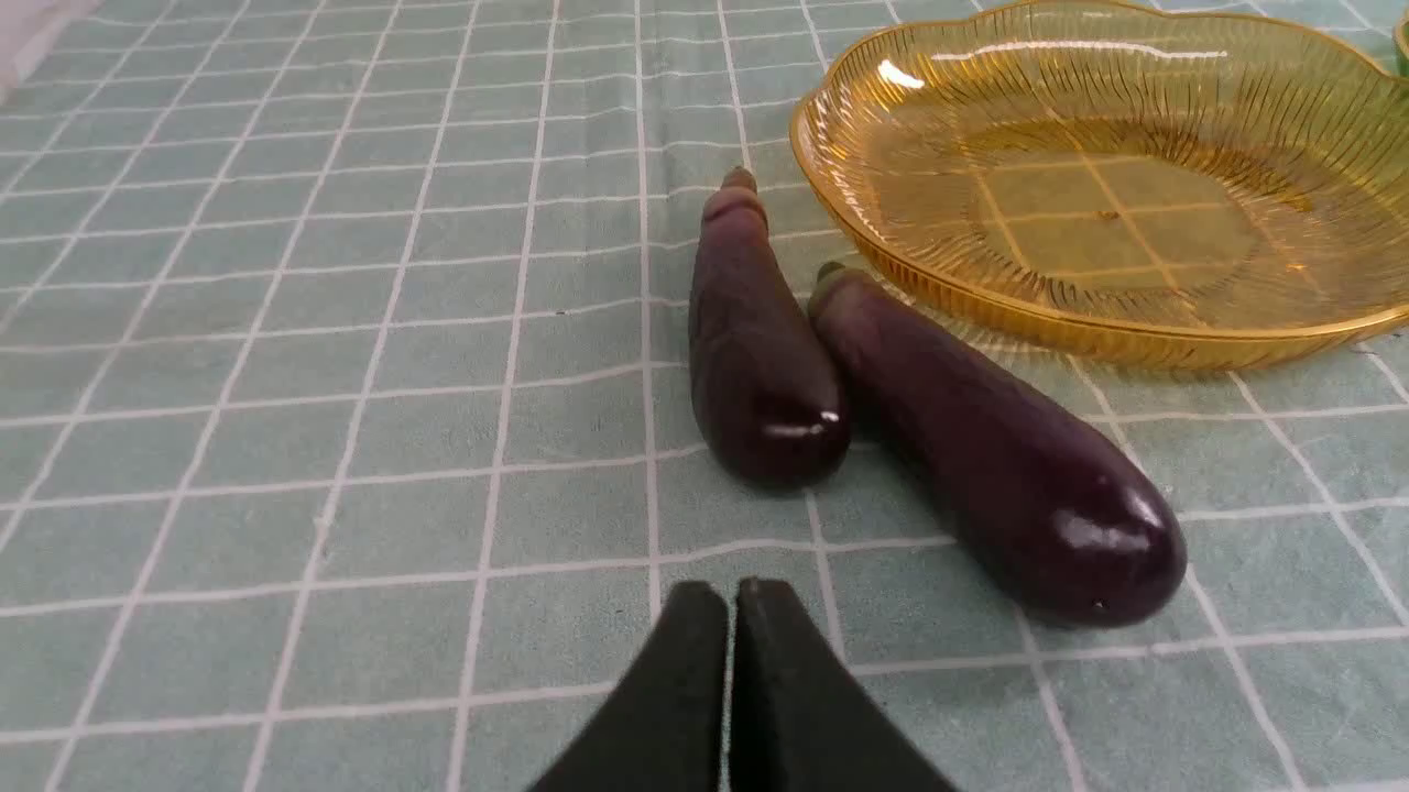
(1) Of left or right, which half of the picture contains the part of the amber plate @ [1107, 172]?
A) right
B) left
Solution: A
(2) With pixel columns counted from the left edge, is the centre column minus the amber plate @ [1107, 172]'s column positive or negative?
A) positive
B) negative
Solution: B
